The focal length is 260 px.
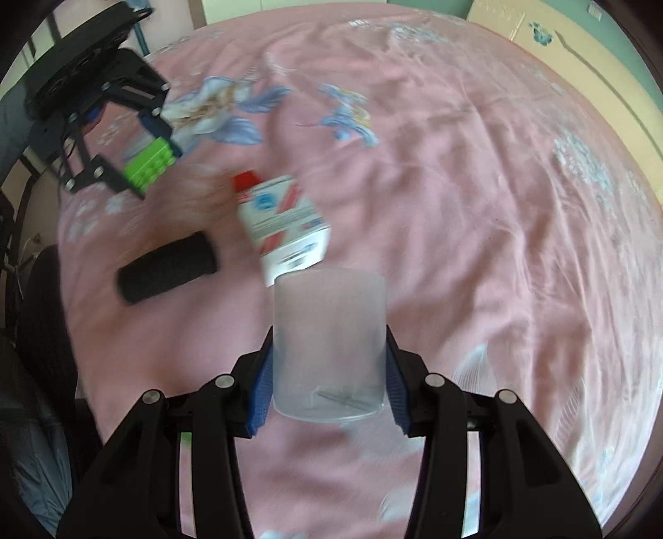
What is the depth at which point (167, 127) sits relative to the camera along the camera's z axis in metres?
0.158

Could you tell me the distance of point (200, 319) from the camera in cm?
16.4

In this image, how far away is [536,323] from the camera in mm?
171

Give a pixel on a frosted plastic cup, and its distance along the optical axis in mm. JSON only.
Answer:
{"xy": [329, 339], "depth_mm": 83}

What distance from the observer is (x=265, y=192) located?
0.159 m

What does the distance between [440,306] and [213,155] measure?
24.7 centimetres

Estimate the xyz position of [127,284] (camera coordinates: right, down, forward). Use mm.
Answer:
(-143, 9, 140)

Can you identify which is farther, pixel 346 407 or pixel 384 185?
pixel 384 185

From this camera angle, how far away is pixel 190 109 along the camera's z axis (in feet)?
0.866

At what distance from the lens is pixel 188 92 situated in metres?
0.283

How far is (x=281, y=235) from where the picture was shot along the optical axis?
0.145 meters

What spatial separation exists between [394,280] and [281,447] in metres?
0.144

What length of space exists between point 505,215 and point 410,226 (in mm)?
115

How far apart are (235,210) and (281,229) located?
0.081m

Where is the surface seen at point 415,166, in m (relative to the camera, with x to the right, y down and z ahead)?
(0.083, -0.100, 0.219)

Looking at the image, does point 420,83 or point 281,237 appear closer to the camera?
point 281,237

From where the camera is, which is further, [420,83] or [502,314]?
[420,83]

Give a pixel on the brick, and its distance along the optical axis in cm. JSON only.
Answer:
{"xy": [149, 165], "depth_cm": 15.1}

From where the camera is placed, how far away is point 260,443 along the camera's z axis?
0.138 metres
